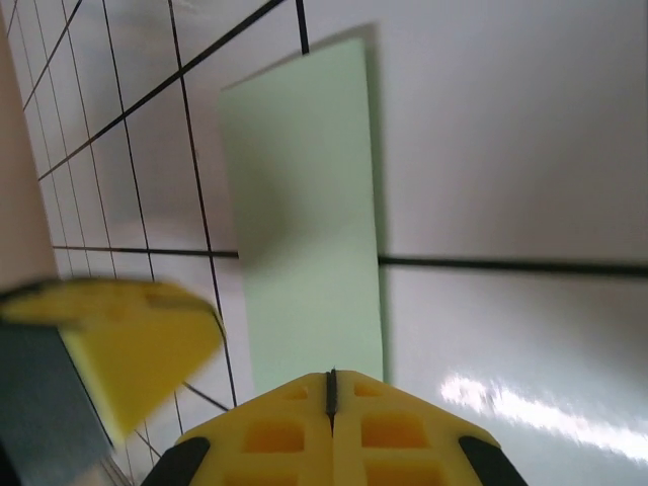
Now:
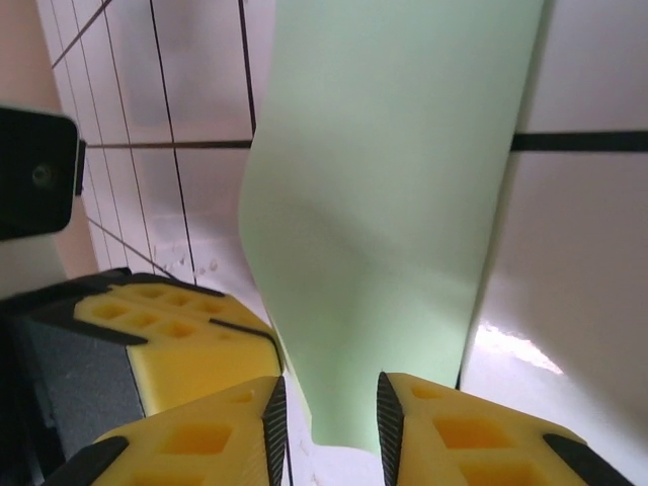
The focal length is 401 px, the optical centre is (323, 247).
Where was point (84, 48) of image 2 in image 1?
[70, 168]
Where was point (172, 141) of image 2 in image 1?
[147, 247]
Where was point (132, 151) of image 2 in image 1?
[112, 253]
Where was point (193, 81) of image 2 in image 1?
[163, 204]
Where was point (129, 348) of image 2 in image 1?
moved
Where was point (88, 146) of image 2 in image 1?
[71, 248]
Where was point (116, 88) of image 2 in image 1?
[99, 203]
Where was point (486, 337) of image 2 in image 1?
hidden
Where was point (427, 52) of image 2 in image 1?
[306, 203]
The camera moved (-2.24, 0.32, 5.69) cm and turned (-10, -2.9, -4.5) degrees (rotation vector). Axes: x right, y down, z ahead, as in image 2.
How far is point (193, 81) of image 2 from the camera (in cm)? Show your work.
Match in image 1: (163, 204)
Lens distortion: small
With the camera's turn undone = (163, 204) rotated by (10, 2.9, 4.5) degrees = (187, 121)
Parallax in y = 121 - 81 = 40 px
Pixels from centre = 121 - 247 = -126 px
Depth = (focal length · move down - pixels from centre · move ahead) / parallax = (401 · 0.32 - (-126) · 5.69) / 40 = (128.32 - (-716.94)) / 40 = 845.26 / 40 = 21.1 cm
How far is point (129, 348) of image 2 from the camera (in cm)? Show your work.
Match in image 1: it moved, so can't triangulate
Depth ≈ 10.1 cm
